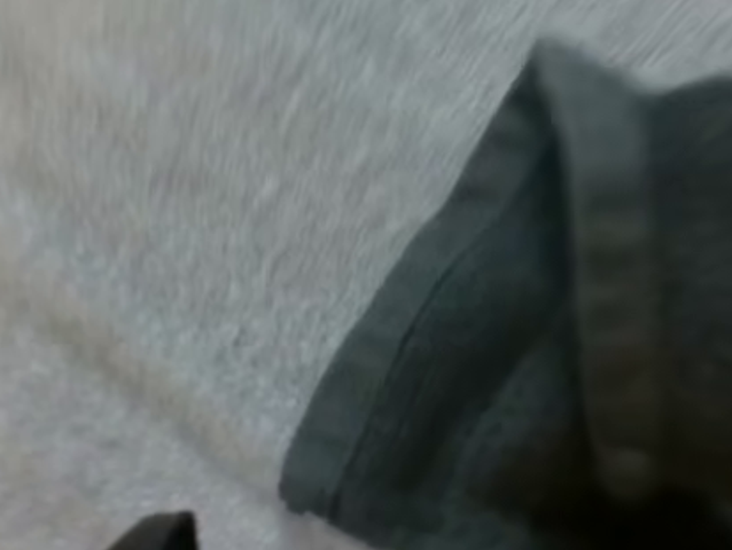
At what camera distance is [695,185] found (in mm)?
261

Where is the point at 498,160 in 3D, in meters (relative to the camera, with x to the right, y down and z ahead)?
(0.036, -0.031, 0.293)

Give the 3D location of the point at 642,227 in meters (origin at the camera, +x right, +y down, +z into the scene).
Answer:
(0.066, -0.011, 0.257)

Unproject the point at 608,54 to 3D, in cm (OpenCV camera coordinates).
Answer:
(6.5, -5.9, 29.3)

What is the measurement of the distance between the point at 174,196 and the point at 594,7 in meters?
0.130

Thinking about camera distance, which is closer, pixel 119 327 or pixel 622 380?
pixel 622 380

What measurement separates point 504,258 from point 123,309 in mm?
115

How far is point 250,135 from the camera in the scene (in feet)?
1.046

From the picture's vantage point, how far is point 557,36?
29.8 centimetres

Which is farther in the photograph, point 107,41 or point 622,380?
point 107,41

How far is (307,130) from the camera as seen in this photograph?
0.314 meters

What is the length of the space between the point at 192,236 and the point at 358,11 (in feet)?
0.266

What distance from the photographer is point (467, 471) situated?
28.4cm

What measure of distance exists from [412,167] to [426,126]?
12 millimetres

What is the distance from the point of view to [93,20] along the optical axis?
342mm

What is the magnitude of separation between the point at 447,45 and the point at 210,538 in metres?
0.153

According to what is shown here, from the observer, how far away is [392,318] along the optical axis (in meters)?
0.277

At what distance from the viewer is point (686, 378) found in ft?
0.812

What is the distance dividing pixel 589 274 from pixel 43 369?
0.166 m

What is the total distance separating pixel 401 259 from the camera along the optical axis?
292mm

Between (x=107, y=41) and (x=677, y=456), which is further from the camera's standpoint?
(x=107, y=41)
